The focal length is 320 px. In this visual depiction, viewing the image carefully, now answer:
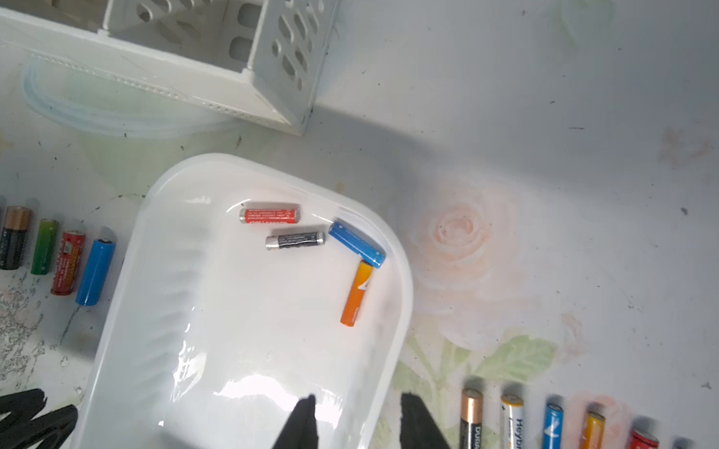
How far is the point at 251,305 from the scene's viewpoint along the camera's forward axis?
0.242 metres

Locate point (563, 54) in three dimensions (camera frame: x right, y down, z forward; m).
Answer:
(0.139, -0.109, 0.227)

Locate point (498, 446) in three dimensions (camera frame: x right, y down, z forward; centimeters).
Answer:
(9.6, 14.4, 23.1)

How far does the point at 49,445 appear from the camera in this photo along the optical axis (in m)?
0.180

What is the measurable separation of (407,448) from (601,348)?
0.694ft

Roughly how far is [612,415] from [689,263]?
0.107m

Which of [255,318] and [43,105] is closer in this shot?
[255,318]

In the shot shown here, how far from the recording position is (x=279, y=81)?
0.599 ft

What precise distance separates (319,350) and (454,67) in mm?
214

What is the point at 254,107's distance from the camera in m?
0.197

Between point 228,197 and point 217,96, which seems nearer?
point 217,96

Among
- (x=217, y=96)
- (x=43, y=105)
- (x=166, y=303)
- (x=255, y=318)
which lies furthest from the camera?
(x=43, y=105)

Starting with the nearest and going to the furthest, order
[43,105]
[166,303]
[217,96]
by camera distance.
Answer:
[217,96] → [166,303] → [43,105]

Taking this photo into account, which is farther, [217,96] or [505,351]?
[505,351]

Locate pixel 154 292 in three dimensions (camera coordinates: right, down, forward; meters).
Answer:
(-0.132, 0.041, 0.204)

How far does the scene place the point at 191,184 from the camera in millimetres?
191

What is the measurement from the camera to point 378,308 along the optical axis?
0.236m

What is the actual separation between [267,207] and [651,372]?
0.283 meters

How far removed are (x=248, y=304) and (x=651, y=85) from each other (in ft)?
1.026

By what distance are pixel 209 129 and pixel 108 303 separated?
0.158 m

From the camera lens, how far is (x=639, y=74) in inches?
8.78

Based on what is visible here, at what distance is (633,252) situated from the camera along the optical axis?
8.80 inches

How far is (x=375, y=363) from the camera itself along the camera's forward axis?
0.229 m
